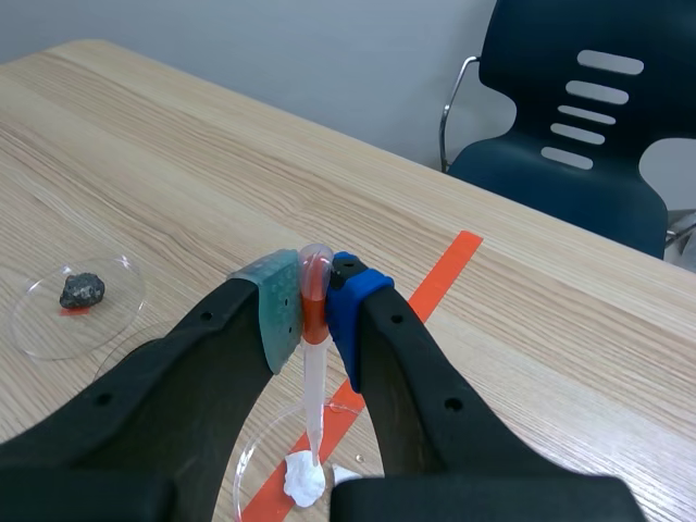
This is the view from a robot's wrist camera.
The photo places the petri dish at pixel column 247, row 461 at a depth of 24.3 cm.
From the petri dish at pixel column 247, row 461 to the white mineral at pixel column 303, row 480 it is 3.8 cm.
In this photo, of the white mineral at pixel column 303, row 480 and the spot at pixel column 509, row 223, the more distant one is the spot at pixel column 509, row 223.
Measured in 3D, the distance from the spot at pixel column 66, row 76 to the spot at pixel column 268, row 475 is 58.7 cm.
